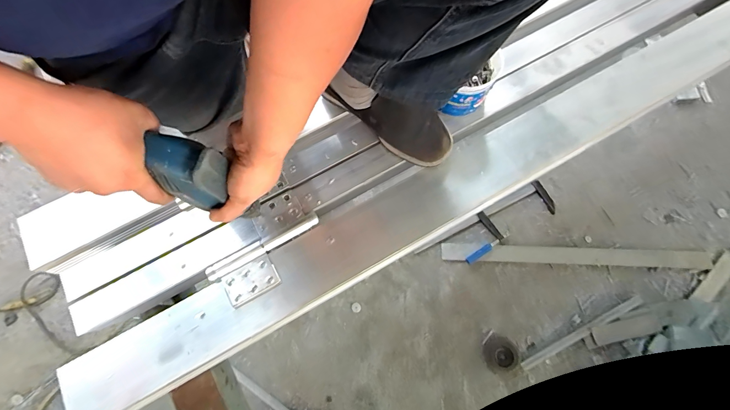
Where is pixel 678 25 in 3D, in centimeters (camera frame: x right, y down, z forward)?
(81.7, -46.9, 89.8)

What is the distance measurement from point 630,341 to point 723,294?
386 mm

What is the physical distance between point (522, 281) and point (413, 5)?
3.197ft

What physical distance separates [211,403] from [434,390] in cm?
65.1

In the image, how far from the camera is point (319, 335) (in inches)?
40.34

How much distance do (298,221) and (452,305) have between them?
672mm

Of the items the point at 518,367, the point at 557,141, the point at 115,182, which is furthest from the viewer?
the point at 518,367

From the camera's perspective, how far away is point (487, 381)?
988mm

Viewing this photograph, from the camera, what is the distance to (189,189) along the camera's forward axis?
1.164 ft

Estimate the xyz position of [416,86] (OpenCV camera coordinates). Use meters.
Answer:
(0.068, -0.157, 0.457)

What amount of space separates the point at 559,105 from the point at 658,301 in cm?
84.0

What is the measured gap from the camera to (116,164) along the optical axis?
0.298 meters

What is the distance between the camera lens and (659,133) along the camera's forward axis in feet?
3.942

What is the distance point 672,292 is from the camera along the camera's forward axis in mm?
1070

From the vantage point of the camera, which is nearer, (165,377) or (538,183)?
(165,377)

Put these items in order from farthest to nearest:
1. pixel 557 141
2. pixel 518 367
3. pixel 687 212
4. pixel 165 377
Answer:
pixel 687 212
pixel 518 367
pixel 557 141
pixel 165 377

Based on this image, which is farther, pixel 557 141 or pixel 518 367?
pixel 518 367

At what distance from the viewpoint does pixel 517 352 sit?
1.006m

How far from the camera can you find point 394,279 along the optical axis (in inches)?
42.28

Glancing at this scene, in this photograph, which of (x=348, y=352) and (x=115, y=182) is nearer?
(x=115, y=182)

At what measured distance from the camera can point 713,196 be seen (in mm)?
1156

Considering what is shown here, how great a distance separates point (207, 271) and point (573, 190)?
1124 millimetres

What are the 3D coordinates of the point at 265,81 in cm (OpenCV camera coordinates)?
(-8.7, -10.8, 30.1)
